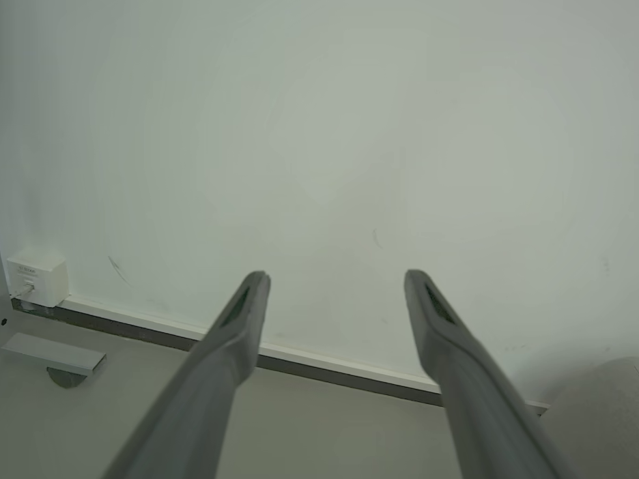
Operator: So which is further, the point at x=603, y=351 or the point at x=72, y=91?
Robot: point at x=603, y=351
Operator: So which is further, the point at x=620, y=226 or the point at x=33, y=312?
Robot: point at x=33, y=312
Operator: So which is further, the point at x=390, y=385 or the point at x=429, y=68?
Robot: point at x=390, y=385
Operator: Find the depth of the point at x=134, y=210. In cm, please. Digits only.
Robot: 61.7
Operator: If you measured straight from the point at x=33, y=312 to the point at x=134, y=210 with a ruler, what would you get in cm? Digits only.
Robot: 37.0
